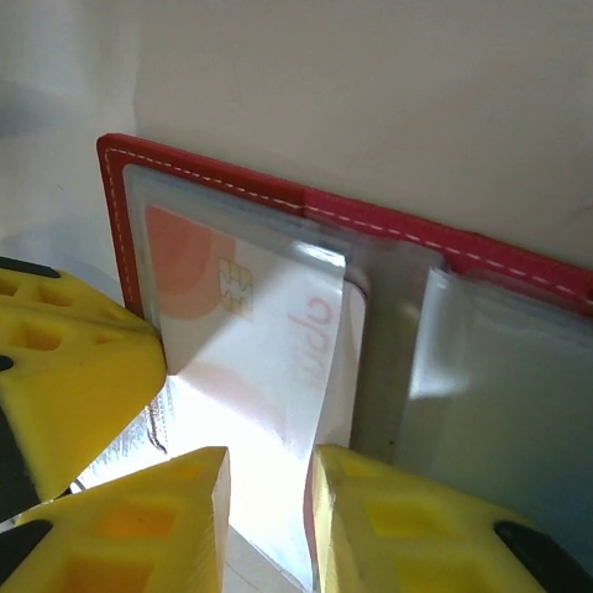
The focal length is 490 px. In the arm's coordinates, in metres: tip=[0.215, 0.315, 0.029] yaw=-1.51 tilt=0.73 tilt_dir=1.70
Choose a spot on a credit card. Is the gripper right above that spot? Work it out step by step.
Credit card: pixel (242, 360)
Going straight down, the gripper lands at: (300, 445)
Error right in the picture ≈ -0.015 m
Error up in the picture ≈ 0.014 m
Picture right, in the arm's axes = (cos(yaw), sin(yaw)) = (cos(-1.51), sin(-1.51)) = (0.061, -0.998)
Picture up, in the arm's axes = (-sin(yaw), cos(yaw)) = (0.998, 0.061)
Move = error right × picture right + error up × picture up = -0.015 × (0.061, -0.998) + 0.014 × (0.998, 0.061) = (0.013, 0.016) m
Target = tip + move = (0.215, 0.315) + (0.013, 0.016) = (0.228, 0.331) m
Length of the move = √(0.013² + 0.016²) = 0.021 m
Lined up (within 0.02 m)? 0.021 ≥ 0.02, so no
